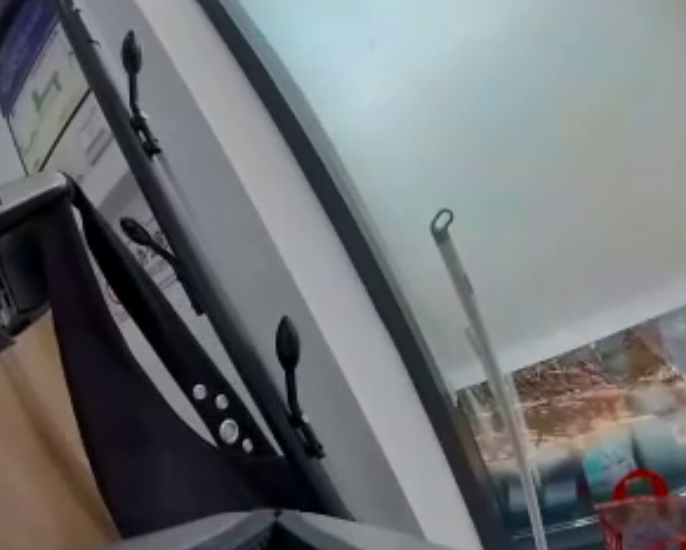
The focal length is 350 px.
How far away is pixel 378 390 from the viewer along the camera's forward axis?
0.564 meters

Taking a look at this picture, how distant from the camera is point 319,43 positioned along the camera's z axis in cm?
74.1

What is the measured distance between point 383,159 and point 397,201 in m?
0.093

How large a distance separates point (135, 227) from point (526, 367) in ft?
2.577

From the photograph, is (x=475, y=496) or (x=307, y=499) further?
(x=475, y=496)

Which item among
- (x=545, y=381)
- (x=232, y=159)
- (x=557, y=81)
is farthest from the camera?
(x=545, y=381)

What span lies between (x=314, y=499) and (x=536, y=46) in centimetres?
83.1

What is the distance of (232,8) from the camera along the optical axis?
709 mm

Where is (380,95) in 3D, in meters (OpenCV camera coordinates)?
(0.084, -0.373, 0.728)

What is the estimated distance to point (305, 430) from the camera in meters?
0.268

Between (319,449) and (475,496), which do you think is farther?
(475,496)

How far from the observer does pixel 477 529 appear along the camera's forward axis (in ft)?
2.354

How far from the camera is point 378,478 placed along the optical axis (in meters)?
0.490

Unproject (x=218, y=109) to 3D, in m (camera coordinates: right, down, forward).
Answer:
(-0.182, -0.257, 0.509)

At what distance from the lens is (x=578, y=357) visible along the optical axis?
2.570 ft

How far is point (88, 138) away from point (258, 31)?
46.4cm

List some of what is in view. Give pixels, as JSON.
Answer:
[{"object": "black bag", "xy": [119, 423]}]

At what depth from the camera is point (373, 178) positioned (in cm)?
76.3
